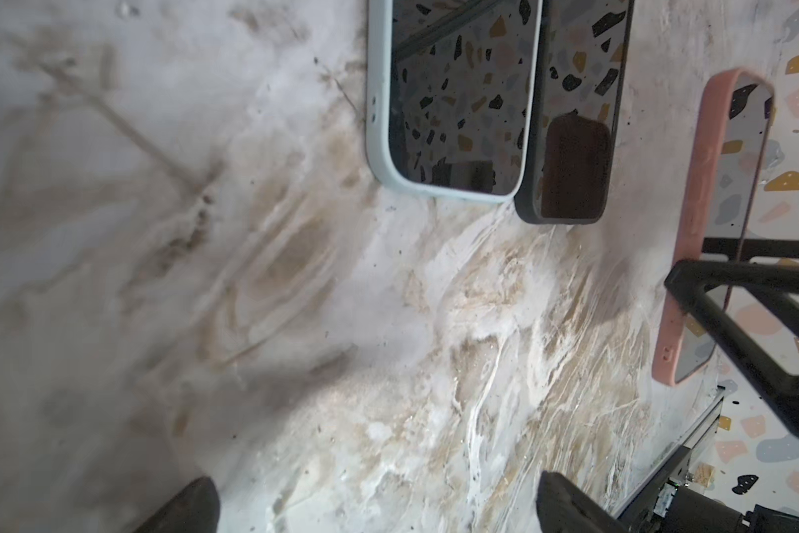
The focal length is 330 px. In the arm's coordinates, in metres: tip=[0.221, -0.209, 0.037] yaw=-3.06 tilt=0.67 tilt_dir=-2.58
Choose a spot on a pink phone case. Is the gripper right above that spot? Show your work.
Pink phone case: pixel (717, 95)
Going straight down, the gripper lands at: (326, 449)
Gap right in the image ~ 0.171 m
Gap up in the image ~ 0.126 m
Image right, in the arm's axes = (cos(yaw), sin(yaw)) = (cos(-3.06), sin(-3.06)) = (-0.997, -0.082)
Image up, in the arm's axes = (-sin(yaw), cos(yaw)) = (0.082, -0.997)
Move = gap right * image right + gap up * image up = 0.171 * (-0.997, -0.082) + 0.126 * (0.082, -0.997) = (-0.160, -0.140) m
Target = tip + move = (0.221, -0.209) + (-0.160, -0.140) = (0.061, -0.349) m
Distance to move = sqrt((-0.160)**2 + (-0.140)**2) = 0.213 m
Lined up (within 0.02 m)? 0.213 >= 0.02, so no
